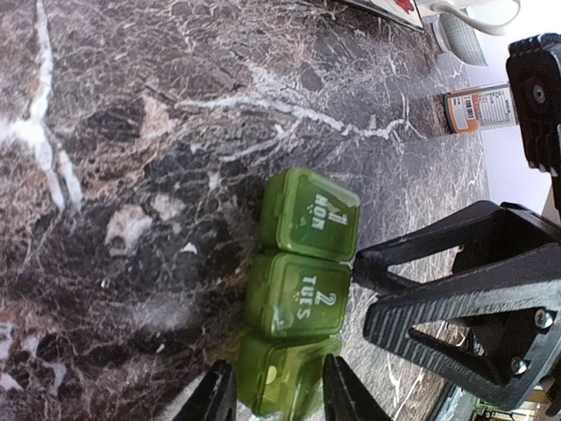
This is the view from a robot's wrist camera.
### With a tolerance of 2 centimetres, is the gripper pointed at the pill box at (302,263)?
No

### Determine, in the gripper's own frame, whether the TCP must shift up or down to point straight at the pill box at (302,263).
Up

